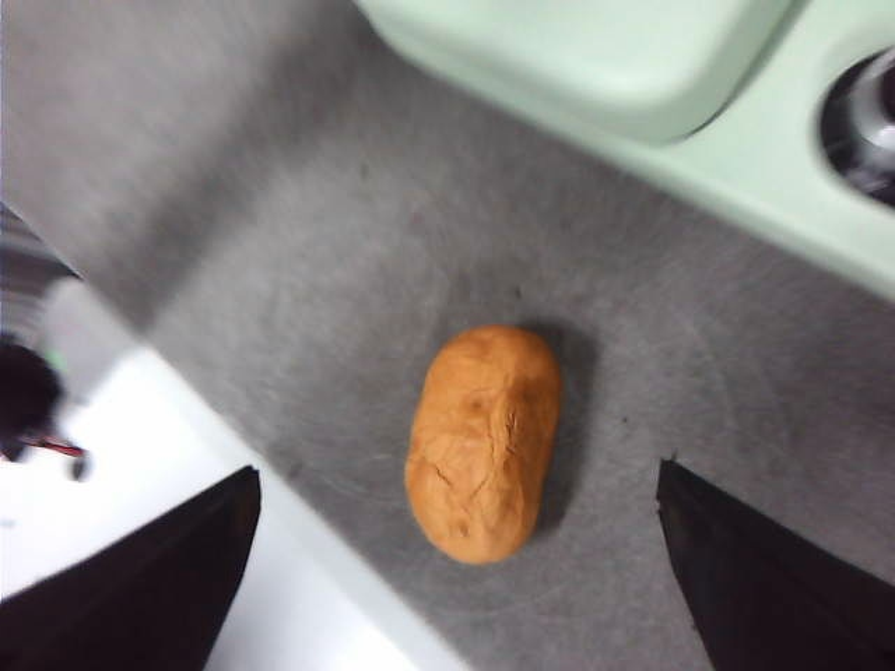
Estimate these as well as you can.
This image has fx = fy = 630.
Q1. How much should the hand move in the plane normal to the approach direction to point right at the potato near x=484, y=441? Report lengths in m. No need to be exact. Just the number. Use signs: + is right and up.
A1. 0.01, -0.05

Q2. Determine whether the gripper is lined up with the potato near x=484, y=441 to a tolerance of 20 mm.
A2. No

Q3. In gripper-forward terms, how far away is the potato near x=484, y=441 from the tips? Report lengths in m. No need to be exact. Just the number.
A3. 0.10

